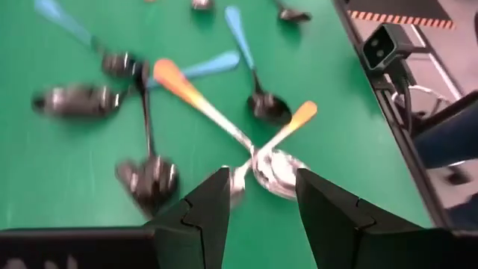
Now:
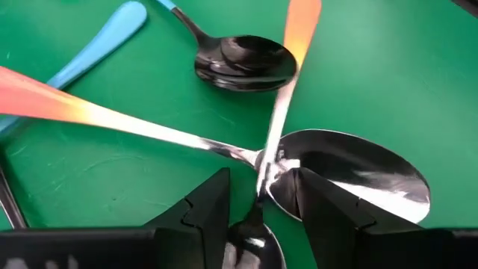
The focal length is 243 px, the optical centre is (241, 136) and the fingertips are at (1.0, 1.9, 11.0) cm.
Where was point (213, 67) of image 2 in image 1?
[256, 105]
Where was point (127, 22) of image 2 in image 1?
[226, 63]
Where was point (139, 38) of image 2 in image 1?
[228, 73]
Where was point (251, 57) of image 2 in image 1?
[274, 108]
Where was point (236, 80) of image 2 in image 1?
[261, 115]
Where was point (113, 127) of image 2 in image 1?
[206, 111]
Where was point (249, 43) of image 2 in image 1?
[276, 101]
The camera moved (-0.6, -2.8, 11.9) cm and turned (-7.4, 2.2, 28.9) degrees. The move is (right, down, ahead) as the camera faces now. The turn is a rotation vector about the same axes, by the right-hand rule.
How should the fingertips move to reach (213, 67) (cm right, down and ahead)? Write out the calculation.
Same point in image 1: (256, 105)
Lens distortion: small
Without the rotation = (256, 105) rotated by (7.4, -2.2, -28.9) degrees = (222, 73)
Shift in x = 222 - 213 = 9 px, too small to triangulate
Estimated depth ~ 11.2 cm
Right of the camera = (x - centre x) * depth / focal length = (213 - 241) * 11.2 / 243 = -1.3 cm
Down from the camera = (y - centre y) * depth / focal length = (67 - 136) * 11.2 / 243 = -3.2 cm
From the fingertips = (right, down, depth) - fingertips = (-1.3, -3.2, 11.2) - (1.0, 1.9, 11.0) = (-2.3, -5.1, 0.2) cm
Between the fingers? no
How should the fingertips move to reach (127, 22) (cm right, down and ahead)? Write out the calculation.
Same point in image 1: (226, 63)
Lens distortion: small
Without the rotation = (226, 63) rotated by (7.4, -2.2, -28.9) degrees = (173, 48)
Shift in x = 173 - 127 = 46 px
Pixels from centre = 173 - 241 = -68 px
Depth = (focal length * move right - pixels from centre * move ahead) / shift = (243 * (-0.6) - (-68) * 11.9) / 46 = (-145.8 - (-809.2)) / 46 = 663.4 / 46 = 14.4 cm
Right of the camera ~ -6.9 cm
Down from the camera ~ -6.9 cm
From the fingertips = (right, down, depth) - fingertips = (-6.9, -6.9, 14.4) - (1.0, 1.9, 11.0) = (-7.9, -8.8, 3.4) cm
Between the fingers? no
